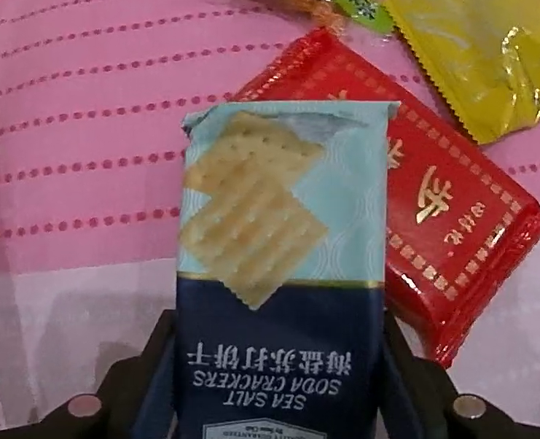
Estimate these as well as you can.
### From this vantage point, how far off is the point at (380, 202) (inches)?
3.9

### Depth check: which is nearer the camera, the point at (530, 270) or the point at (345, 192)?
point at (345, 192)

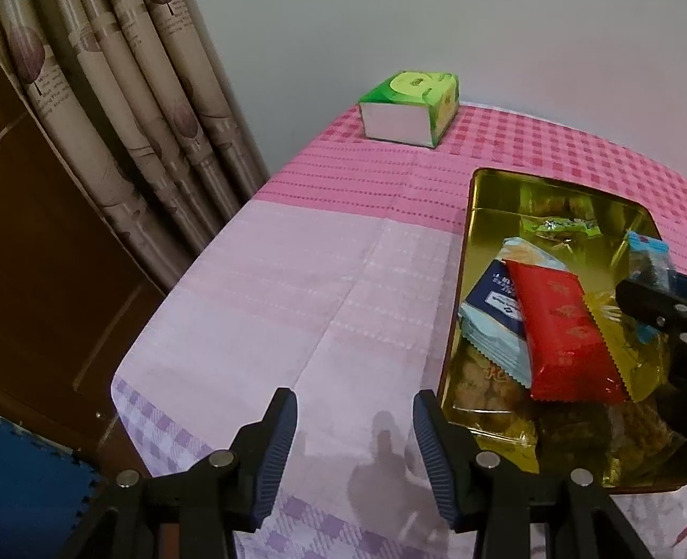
### From this vantage point, how far off is the point at (275, 37) (inches)?
20.0

### Depth check: which is nearer the camera, the point at (238, 405) or the point at (241, 493)?
point at (241, 493)

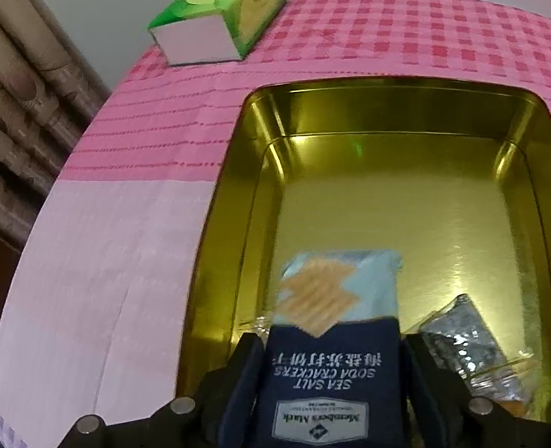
### From this vantage point, how far off is the point at (447, 54) (inches)?
9.2

### Depth check: which is nearer the camera, the point at (368, 181) or the point at (110, 98)?
point at (368, 181)

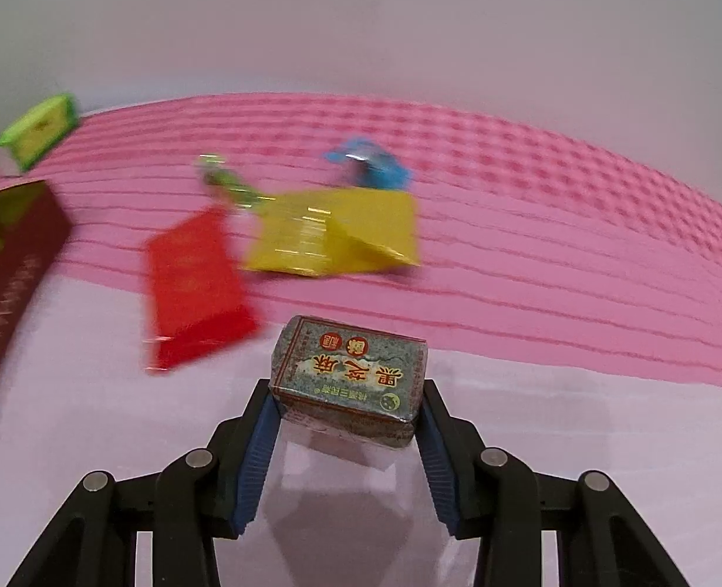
### From this vantage point, how far off is the point at (354, 72) (inches)?
13.0

### Depth check: which is nearer the camera, the point at (371, 338) or the point at (428, 287)?
point at (371, 338)

